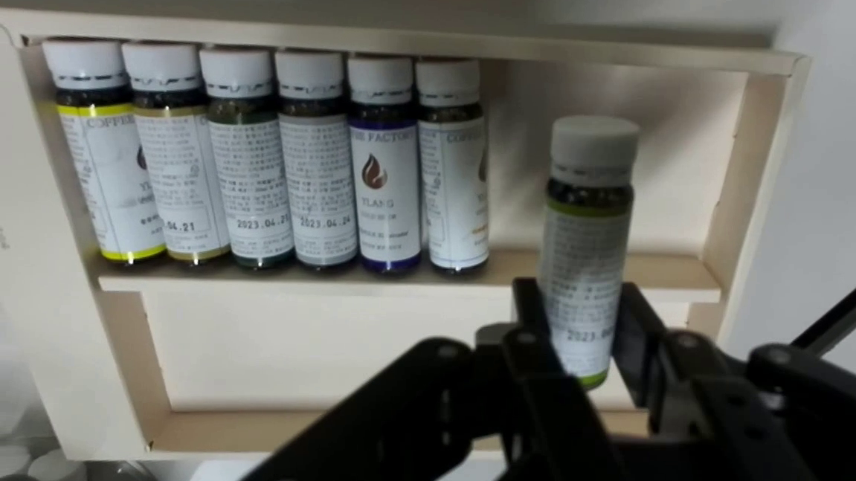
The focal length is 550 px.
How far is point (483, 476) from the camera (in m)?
0.295
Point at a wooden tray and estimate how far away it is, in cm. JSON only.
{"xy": [401, 40], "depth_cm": 17.3}
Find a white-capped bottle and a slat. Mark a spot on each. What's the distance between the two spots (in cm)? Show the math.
White-capped bottle: pixel (587, 232), depth: about 15.1 cm
Slat: pixel (245, 284), depth: about 20.9 cm
Offset in the image plane: about 12.0 cm
Depth offset = 20.9 - 15.1 = 5.8 cm
Total distance = sqrt(offset in the image plane^2 + depth offset^2) = sqrt(12.0^2 + 5.8^2) = 13.3 cm
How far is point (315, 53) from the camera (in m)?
0.177
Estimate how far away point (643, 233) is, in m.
0.231
